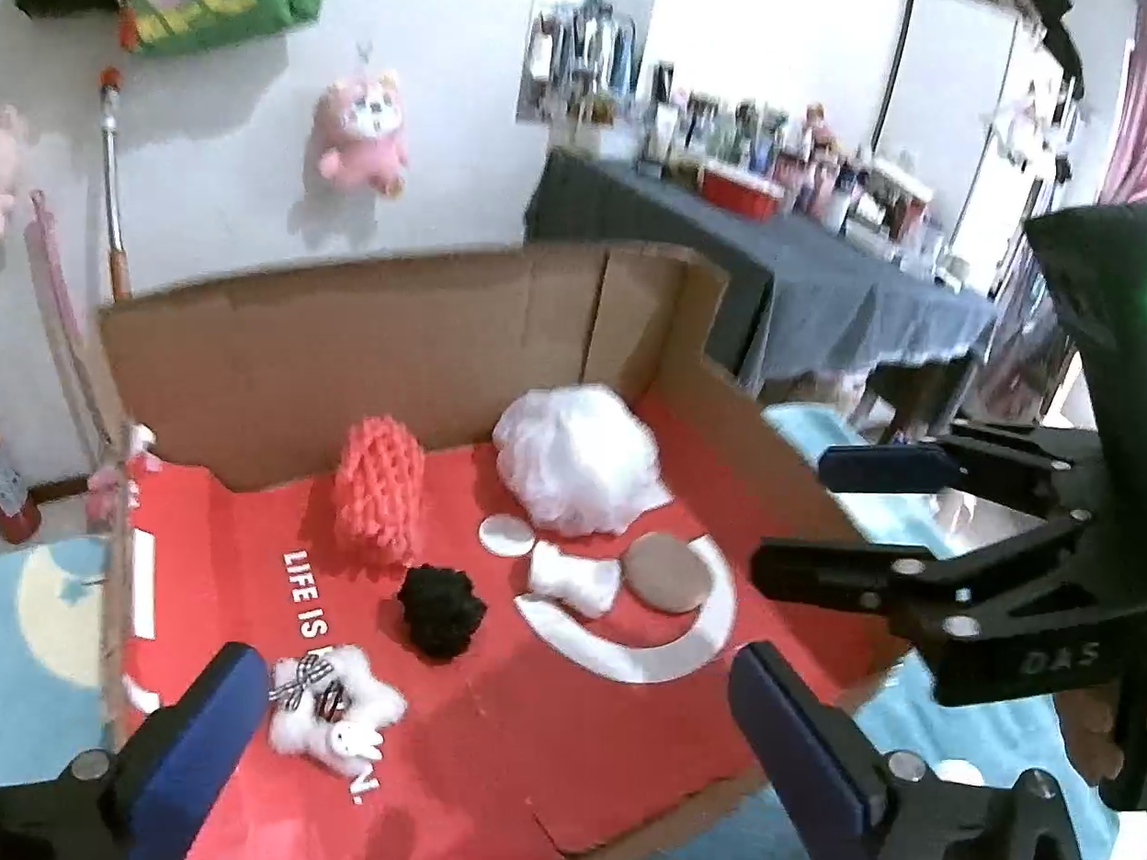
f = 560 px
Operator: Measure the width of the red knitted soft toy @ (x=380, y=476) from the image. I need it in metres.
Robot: ~0.044 metres
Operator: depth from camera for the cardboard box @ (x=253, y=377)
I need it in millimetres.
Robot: ~273 millimetres
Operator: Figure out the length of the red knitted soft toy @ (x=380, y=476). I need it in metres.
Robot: ~0.076 metres
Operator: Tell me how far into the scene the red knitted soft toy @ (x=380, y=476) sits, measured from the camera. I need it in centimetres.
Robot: ~27.6 centimetres
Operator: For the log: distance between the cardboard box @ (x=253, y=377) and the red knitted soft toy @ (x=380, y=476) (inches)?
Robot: ~3.5 inches
